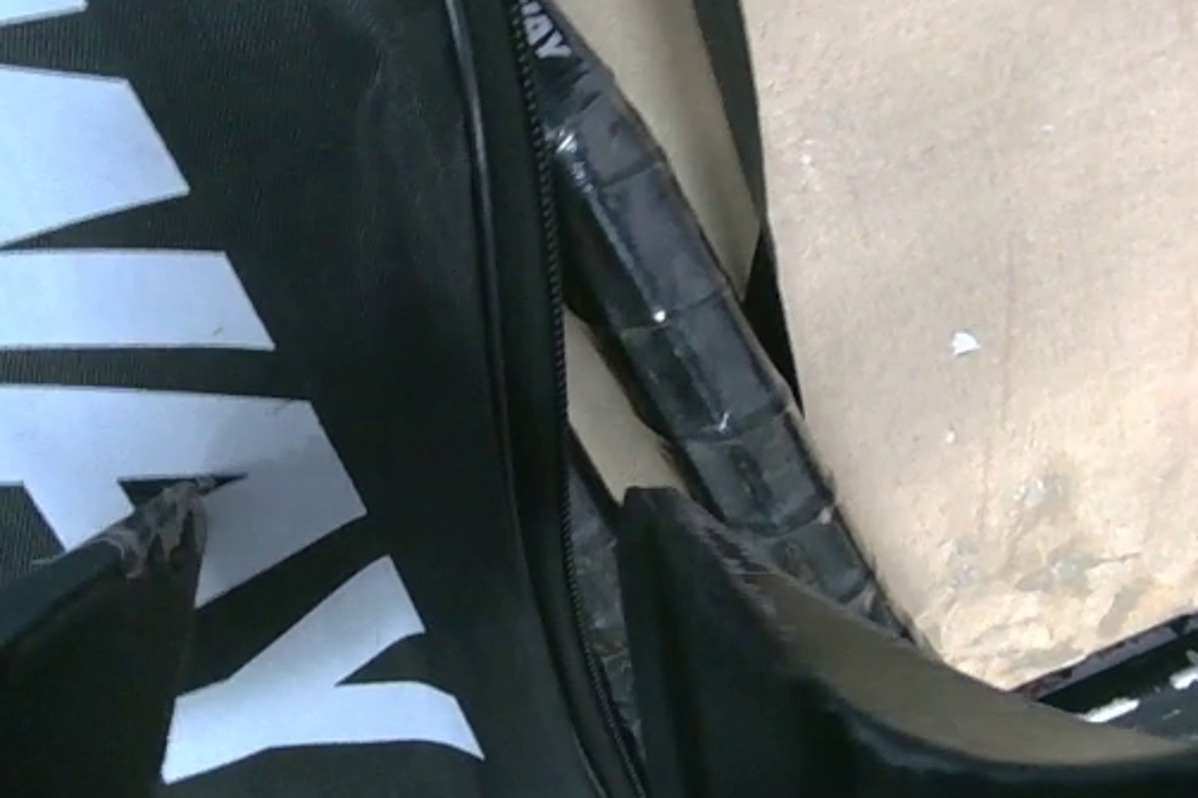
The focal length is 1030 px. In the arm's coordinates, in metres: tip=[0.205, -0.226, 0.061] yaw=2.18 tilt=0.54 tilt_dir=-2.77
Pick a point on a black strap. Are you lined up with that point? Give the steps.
Black strap: pixel (720, 27)
Spot straight below the gripper: (427, 482)
Offset right in the image ≈ 0.056 m
Offset up in the image ≈ 0.066 m
Image right, in the arm's axes = (cos(yaw), sin(yaw)) = (cos(2.18), sin(2.18)) = (-0.572, 0.820)
Image up, in the arm's axes = (-sin(yaw), cos(yaw)) = (-0.820, -0.572)
Move = offset right * image right + offset up * image up = 0.056 * (-0.572, 0.820) + 0.066 * (-0.820, -0.572) = (-0.086, 0.008) m
Target = tip + move = (0.205, -0.226) + (-0.086, 0.008) = (0.119, -0.218) m
Distance to move = sqrt((-0.086)^2 + 0.008^2) = 0.086 m
Lined up (within 0.02 m)? 0.086 >= 0.02, so no
